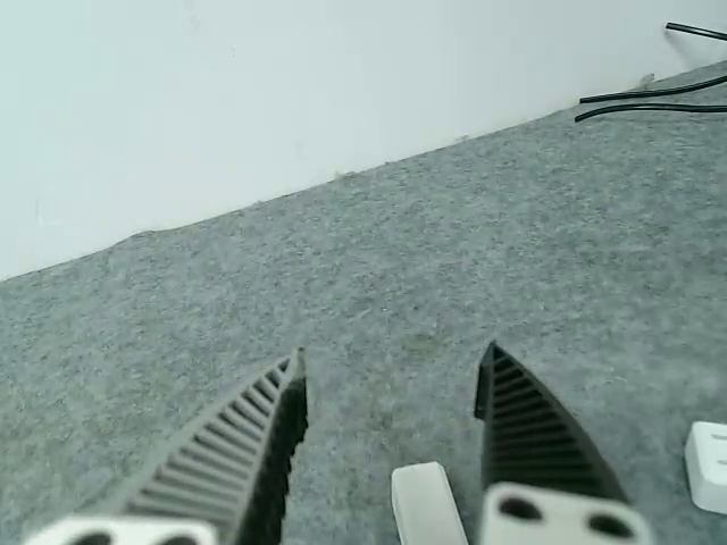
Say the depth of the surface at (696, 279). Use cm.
28.6 cm.
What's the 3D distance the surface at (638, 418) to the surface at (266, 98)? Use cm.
33.6 cm.
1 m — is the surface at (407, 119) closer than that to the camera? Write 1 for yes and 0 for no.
1
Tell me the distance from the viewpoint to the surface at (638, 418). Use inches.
9.0 in.
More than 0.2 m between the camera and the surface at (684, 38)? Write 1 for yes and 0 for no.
1
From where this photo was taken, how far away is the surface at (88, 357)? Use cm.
33.3 cm.
